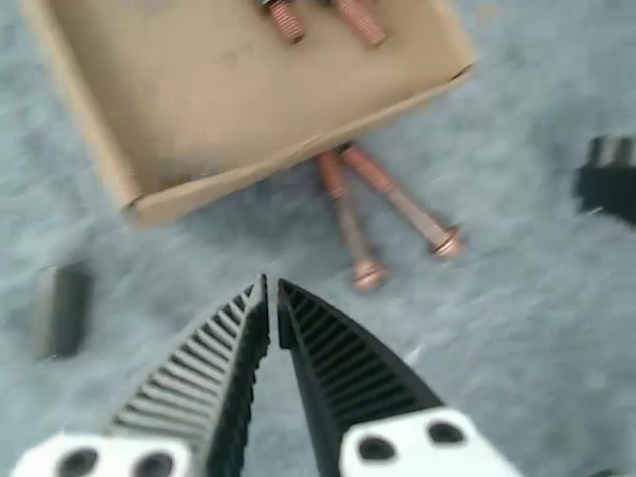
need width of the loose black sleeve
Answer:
0.7 inches
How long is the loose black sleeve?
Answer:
1.4 inches.
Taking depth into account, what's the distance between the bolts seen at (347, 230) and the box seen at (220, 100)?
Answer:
Around 3.1 inches, point to point.
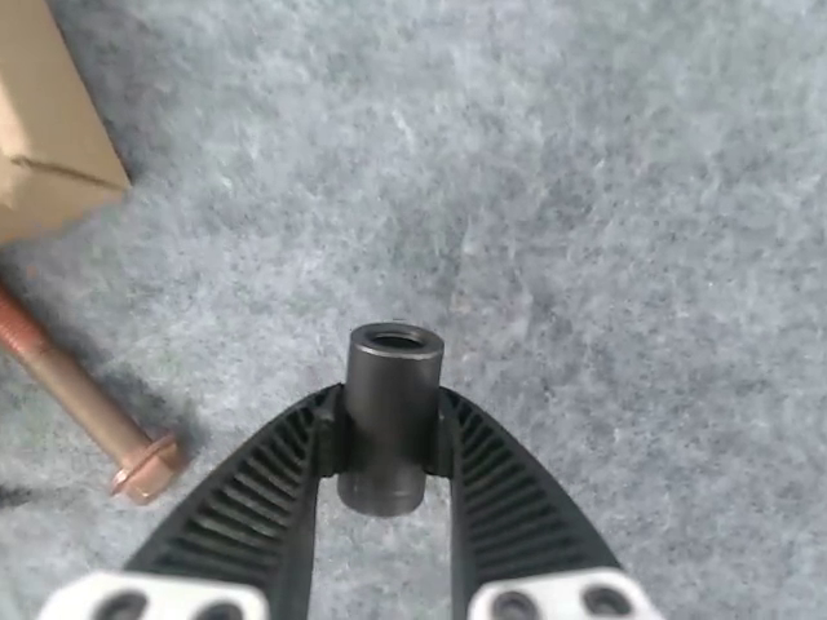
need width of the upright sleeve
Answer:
0.7 inches
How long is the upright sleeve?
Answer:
1.6 inches.
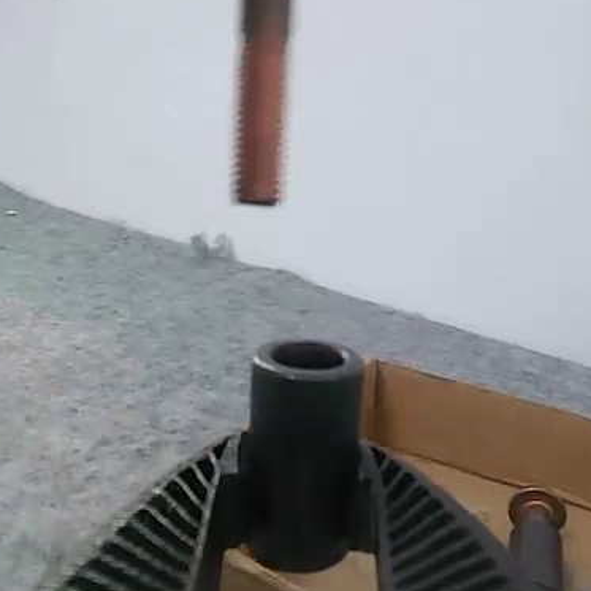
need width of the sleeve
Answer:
0.8 inches
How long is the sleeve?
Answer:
1.5 inches.
